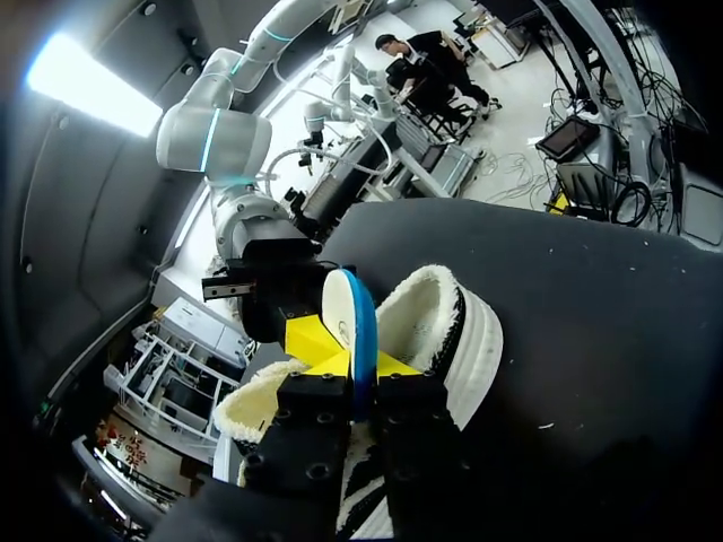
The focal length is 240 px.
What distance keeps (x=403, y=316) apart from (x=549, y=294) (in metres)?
0.095

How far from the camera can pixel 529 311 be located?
0.388 feet

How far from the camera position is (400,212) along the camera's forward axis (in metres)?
0.353

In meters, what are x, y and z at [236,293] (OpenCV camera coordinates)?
(-0.100, 0.022, 0.169)

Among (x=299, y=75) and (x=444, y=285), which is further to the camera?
(x=299, y=75)

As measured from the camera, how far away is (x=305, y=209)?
4.027 feet

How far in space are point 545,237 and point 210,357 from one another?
426.4 centimetres

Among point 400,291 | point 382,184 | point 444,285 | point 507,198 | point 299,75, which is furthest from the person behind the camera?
point 299,75

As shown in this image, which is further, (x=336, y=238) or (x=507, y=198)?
(x=507, y=198)

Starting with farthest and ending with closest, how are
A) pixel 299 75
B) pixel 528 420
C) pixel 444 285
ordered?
pixel 299 75
pixel 444 285
pixel 528 420

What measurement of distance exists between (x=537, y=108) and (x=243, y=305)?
230.0 cm

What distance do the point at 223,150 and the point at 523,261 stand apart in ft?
1.121

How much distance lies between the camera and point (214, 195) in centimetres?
28.3

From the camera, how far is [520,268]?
139mm

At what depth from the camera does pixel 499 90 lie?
1.889 meters

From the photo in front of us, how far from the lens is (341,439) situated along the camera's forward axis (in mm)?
61

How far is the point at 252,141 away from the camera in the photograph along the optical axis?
0.258 metres

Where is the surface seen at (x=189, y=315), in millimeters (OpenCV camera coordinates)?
(-3092, 893, 3345)

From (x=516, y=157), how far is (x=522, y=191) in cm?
36.5

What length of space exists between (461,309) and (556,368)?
6.6 centimetres

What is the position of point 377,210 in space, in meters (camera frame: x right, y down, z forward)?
(0.026, -0.103, 0.440)

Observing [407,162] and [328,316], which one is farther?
[407,162]

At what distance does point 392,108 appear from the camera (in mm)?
1490
